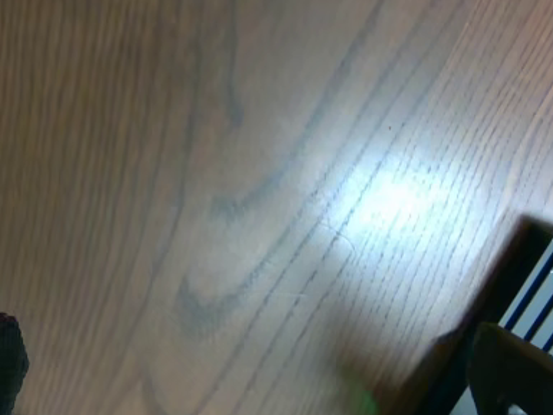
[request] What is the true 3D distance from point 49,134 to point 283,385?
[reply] Looks like 23.0 cm.
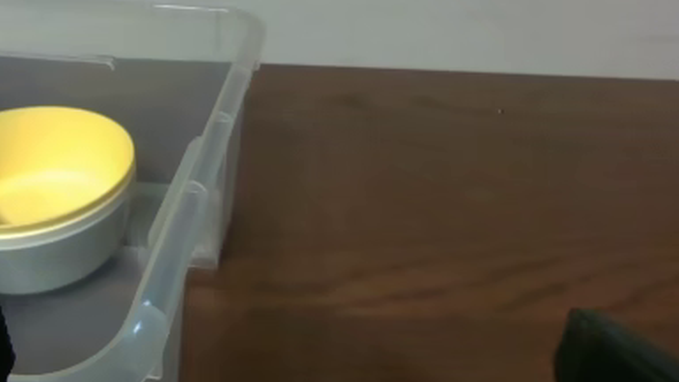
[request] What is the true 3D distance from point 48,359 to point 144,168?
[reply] Looks like 14.8 cm.
